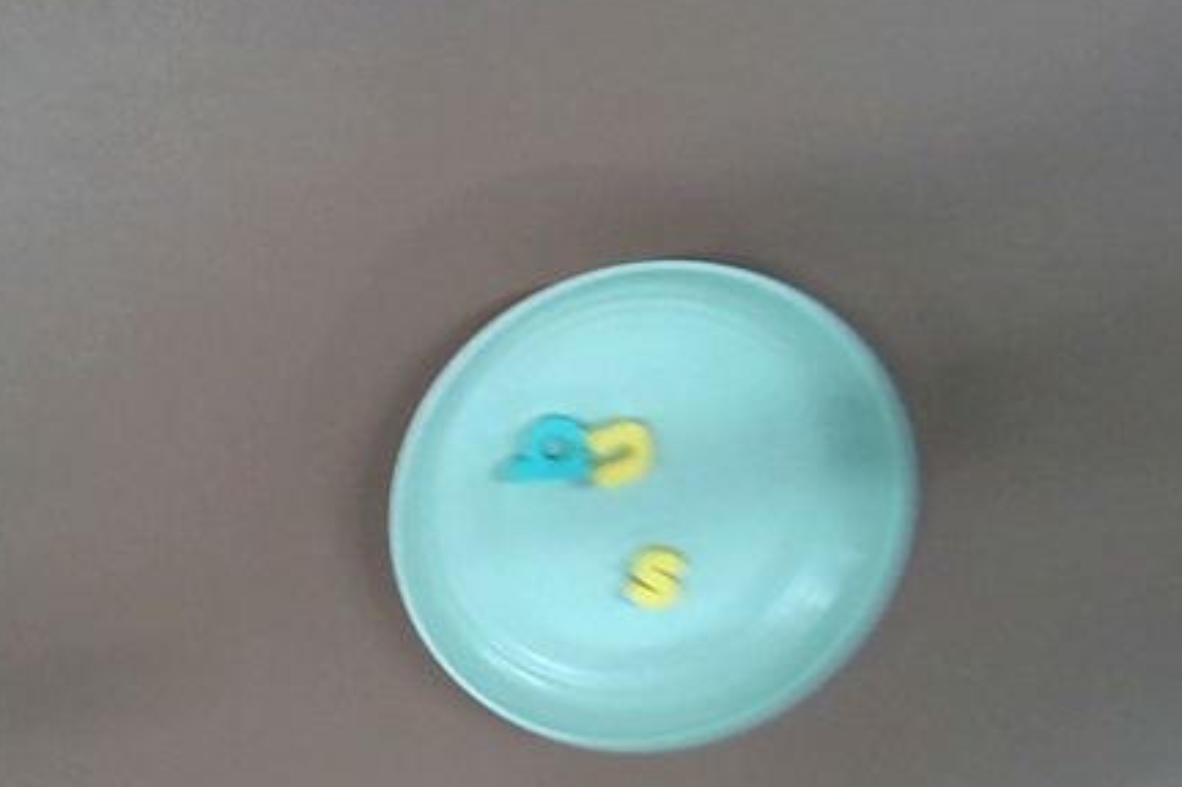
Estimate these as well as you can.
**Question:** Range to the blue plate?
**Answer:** 42.2 centimetres

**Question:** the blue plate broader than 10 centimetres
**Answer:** yes

